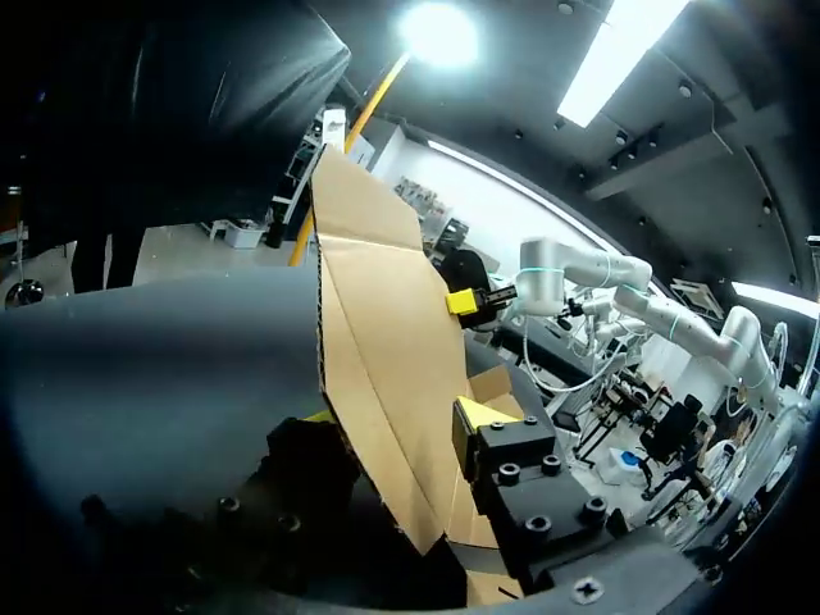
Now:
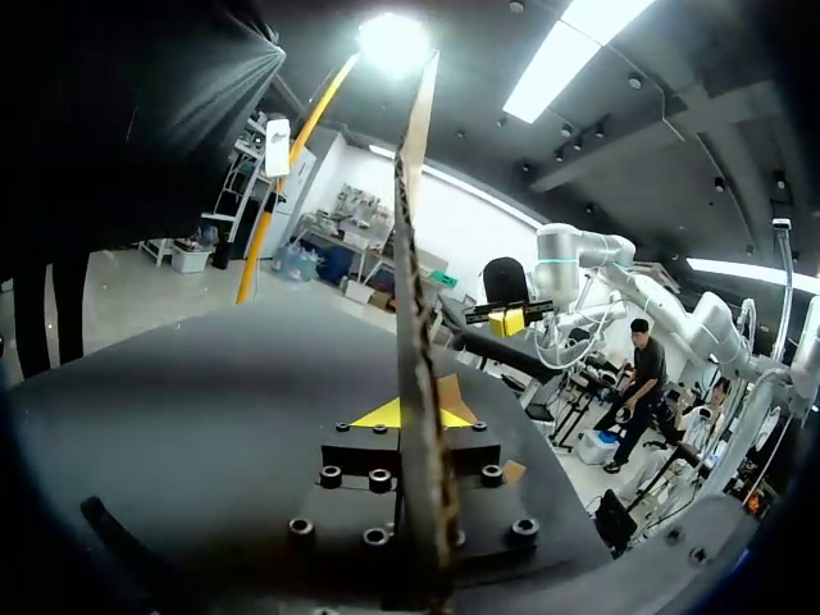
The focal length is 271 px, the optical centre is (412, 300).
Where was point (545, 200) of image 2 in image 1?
[599, 209]
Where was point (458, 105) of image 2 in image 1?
[514, 106]
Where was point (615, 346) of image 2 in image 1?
[654, 367]
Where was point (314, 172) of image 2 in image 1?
[372, 163]
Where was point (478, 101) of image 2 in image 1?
[534, 103]
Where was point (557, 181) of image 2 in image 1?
[612, 190]
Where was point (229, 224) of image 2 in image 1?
[285, 207]
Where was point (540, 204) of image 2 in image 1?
[594, 213]
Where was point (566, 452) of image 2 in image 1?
[587, 468]
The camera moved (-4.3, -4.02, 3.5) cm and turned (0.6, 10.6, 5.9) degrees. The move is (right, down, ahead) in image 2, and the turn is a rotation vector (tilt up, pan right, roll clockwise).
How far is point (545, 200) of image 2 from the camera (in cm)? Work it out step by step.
Same point in image 1: (599, 209)
Lens distortion: too large to triangulate
Depth ≈ 441.3 cm
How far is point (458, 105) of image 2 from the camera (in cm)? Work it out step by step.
Same point in image 1: (514, 106)
Lens distortion: too large to triangulate
Depth ≈ 304.1 cm
